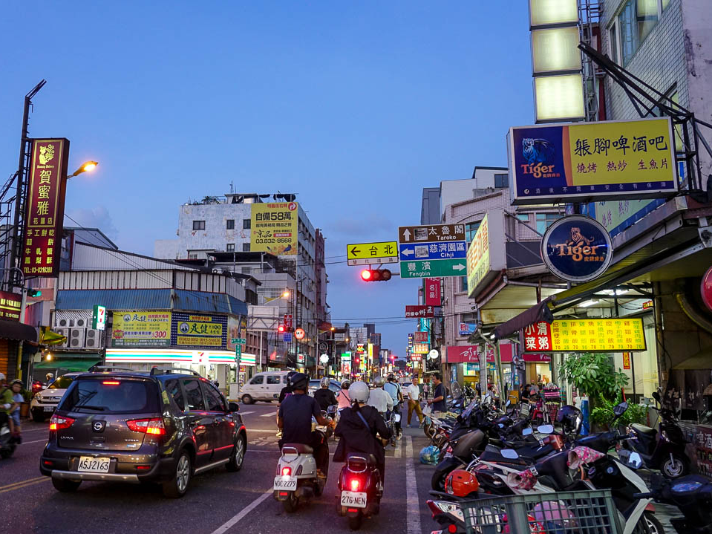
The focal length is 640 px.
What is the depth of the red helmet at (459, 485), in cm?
545.3
